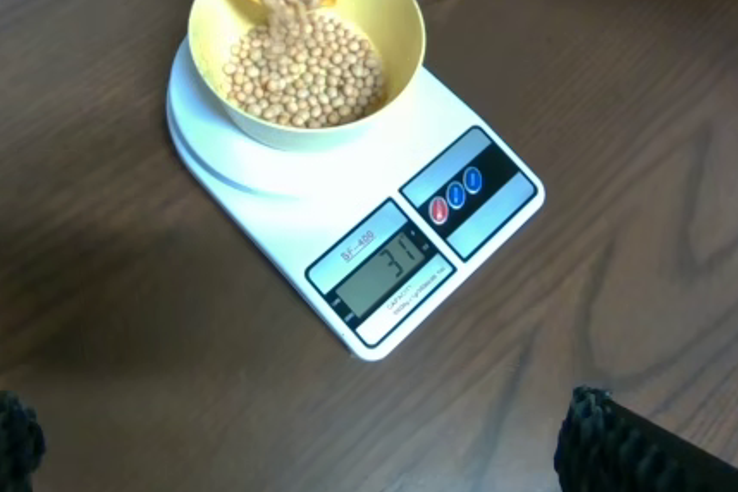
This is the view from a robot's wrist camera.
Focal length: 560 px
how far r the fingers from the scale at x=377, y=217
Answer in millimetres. 223
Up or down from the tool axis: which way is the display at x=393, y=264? down
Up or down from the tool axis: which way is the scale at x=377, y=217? down
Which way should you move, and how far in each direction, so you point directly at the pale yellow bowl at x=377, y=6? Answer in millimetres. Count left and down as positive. -41, -49
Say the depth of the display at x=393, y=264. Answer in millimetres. 305
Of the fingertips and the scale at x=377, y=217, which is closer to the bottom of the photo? the fingertips
